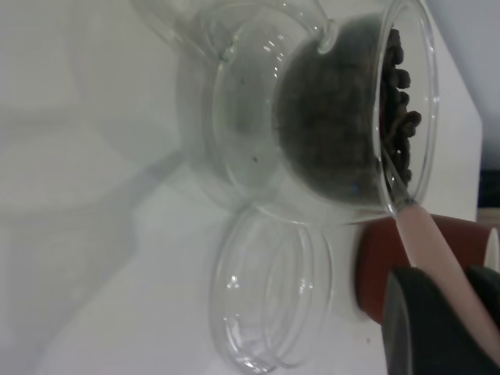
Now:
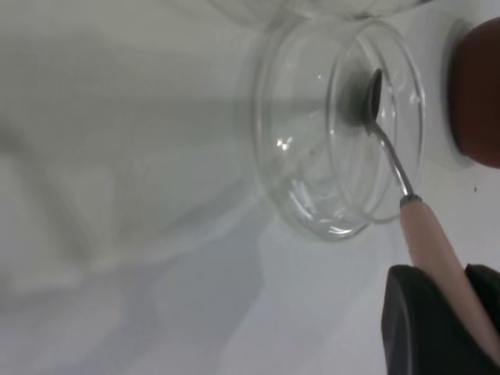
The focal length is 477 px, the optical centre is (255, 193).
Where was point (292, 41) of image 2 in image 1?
[250, 221]
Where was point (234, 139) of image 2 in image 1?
[197, 289]
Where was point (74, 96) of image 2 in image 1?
[105, 255]
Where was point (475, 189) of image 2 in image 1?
[367, 340]
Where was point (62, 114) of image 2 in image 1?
[94, 266]
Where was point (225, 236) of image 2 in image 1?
[174, 363]
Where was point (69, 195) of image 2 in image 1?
[83, 323]
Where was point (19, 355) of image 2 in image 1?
out of view
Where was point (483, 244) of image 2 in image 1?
out of view
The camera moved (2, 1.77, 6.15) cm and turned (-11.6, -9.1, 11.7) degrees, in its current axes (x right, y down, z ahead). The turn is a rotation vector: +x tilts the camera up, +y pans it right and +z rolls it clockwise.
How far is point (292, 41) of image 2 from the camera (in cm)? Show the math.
Same point in image 1: (250, 221)
Lens distortion: small
With the camera's turn undone = (250, 221) rotated by (11.6, 9.1, -11.7) degrees = (322, 117)
Disparity in y = 117 - 41 = 76 px
Pixels from centre = 117 - 193 = -76 px
Depth = (focal length * move down - pixels from centre * move ahead) / disparity = (477 * 1.77 - (-76) * 6.15) / 76 = (844.29 - (-467.4)) / 76 = 1311.69 / 76 = 17.3 cm
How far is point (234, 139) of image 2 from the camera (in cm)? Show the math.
Same point in image 1: (197, 289)
Lens distortion: small
With the camera's turn undone = (197, 289) rotated by (11.6, 9.1, -11.7) degrees = (284, 193)
Disparity in y = 193 - 139 = 54 px
Pixels from centre = 193 - 193 = 0 px
Depth = (focal length * move down - pixels from centre * move ahead) / disparity = (477 * 1.77 - 0 * 6.15) / 54 = (844.29 - 0) / 54 = 844.29 / 54 = 15.6 cm
